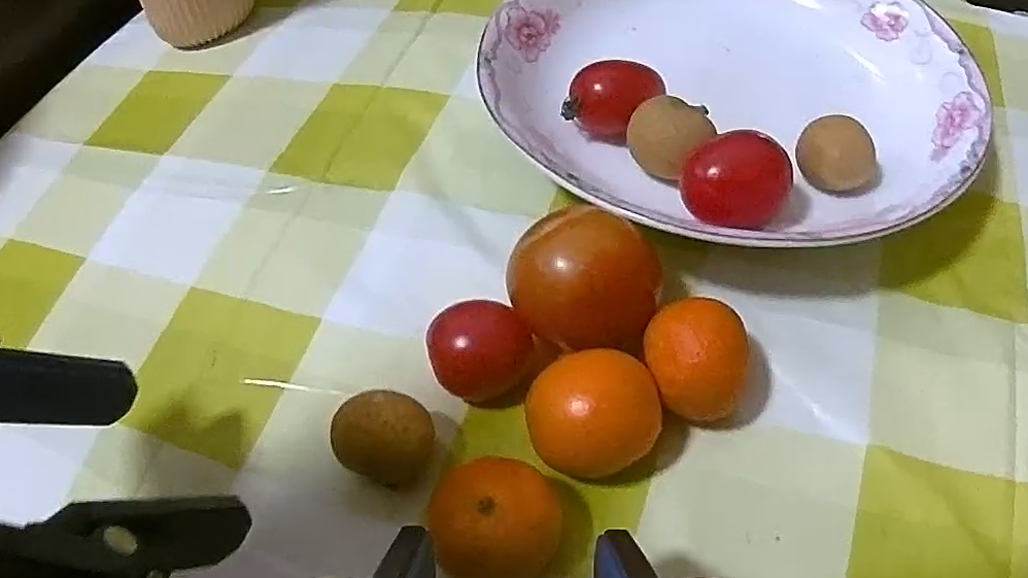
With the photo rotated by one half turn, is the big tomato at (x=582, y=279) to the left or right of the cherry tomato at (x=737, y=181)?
right

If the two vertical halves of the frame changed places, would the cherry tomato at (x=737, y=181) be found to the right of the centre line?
no

